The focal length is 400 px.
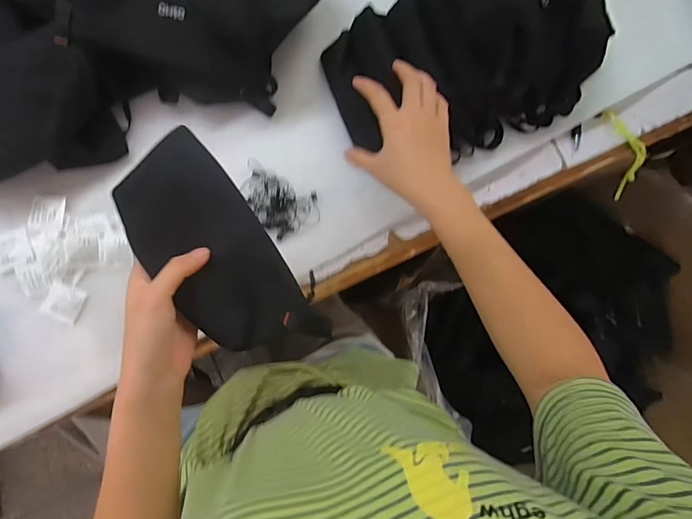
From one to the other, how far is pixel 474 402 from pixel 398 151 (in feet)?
1.907

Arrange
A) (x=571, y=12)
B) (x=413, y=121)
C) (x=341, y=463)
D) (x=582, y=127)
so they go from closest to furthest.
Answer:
(x=341, y=463), (x=413, y=121), (x=571, y=12), (x=582, y=127)

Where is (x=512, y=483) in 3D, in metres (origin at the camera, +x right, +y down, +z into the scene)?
(0.097, 0.134, 0.253)

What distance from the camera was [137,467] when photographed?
0.294m

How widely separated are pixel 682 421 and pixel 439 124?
95.9cm

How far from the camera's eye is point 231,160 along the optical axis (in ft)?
1.610

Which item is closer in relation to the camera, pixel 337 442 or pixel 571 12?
pixel 337 442

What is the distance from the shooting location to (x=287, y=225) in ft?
1.619

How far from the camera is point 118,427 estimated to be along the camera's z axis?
0.292m

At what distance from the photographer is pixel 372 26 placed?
19.24 inches

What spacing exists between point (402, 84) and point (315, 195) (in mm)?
161

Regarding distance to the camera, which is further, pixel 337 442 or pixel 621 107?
pixel 621 107

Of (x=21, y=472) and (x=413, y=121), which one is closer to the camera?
(x=413, y=121)

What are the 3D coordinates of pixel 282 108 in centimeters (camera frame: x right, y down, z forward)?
(-8.3, -19.4, 51.4)

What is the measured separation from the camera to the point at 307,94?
1.707 ft

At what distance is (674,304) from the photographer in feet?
3.210

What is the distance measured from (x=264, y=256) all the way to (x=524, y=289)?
24.1 cm

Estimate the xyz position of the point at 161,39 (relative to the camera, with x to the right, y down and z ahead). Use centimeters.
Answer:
(-20.3, -24.1, 42.4)

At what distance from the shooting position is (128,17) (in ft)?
1.320

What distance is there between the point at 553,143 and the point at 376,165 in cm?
31.2

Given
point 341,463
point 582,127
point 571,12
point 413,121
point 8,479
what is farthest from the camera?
point 8,479

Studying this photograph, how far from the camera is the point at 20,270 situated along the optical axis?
1.398ft

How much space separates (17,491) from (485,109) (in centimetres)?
147.0
